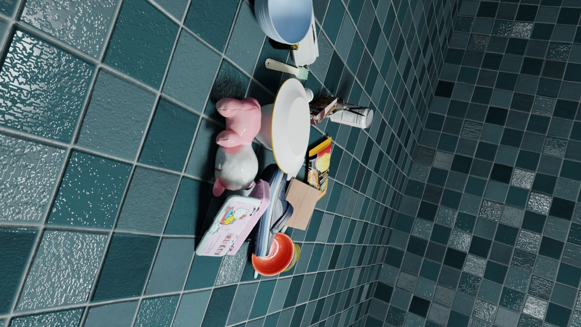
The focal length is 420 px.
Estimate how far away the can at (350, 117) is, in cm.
138.2
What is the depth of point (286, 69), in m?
1.060
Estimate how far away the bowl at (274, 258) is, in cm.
116.9
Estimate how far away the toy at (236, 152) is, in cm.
89.0
